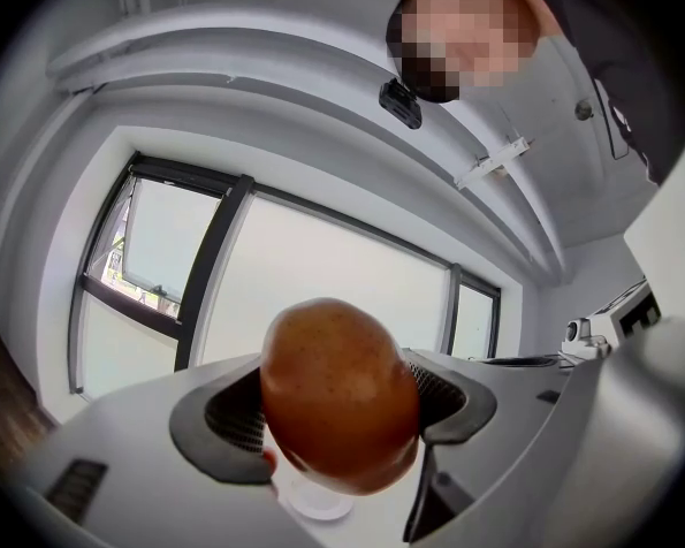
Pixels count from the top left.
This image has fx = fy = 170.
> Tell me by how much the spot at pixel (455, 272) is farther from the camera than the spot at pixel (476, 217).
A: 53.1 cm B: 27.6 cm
B: 27.6 cm
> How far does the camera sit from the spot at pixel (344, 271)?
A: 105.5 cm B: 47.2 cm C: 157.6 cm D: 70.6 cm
A: 105.5 cm
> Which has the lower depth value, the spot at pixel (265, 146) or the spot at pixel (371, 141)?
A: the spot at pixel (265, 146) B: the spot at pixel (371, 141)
A: the spot at pixel (265, 146)
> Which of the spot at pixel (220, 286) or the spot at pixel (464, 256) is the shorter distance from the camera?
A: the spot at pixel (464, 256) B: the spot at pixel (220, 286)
B: the spot at pixel (220, 286)
